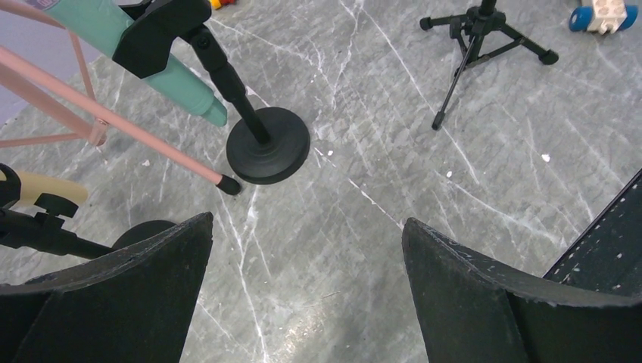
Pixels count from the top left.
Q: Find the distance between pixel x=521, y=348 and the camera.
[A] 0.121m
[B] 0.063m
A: B
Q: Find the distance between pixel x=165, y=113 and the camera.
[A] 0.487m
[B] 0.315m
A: A
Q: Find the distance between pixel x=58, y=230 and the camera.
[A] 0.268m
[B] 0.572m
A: A
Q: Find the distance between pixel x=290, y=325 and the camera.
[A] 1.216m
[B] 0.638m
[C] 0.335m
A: C
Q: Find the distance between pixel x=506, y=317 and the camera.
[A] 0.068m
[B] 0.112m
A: A
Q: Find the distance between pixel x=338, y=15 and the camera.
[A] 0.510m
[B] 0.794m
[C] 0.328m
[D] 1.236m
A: A
